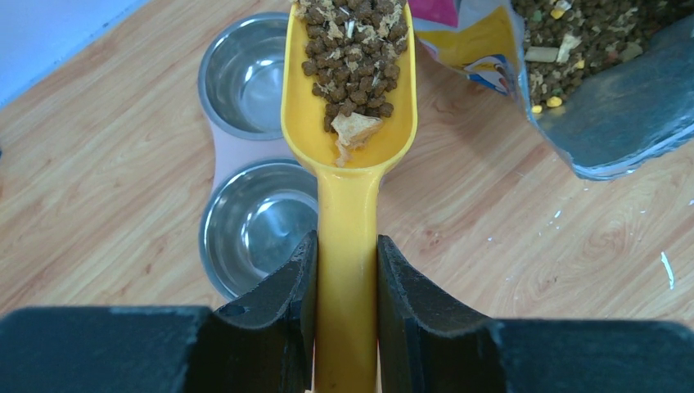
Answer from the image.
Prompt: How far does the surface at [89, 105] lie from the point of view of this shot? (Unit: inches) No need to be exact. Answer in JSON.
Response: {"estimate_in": 16}

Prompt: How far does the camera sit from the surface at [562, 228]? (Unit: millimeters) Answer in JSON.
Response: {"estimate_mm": 336}

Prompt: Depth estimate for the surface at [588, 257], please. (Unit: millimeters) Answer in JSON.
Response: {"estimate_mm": 329}

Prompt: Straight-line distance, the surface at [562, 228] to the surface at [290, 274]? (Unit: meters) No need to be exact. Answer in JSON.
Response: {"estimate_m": 0.32}

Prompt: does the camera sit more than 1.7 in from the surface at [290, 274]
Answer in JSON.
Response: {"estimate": true}

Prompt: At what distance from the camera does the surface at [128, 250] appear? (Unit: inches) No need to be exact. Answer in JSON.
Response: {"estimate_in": 14}

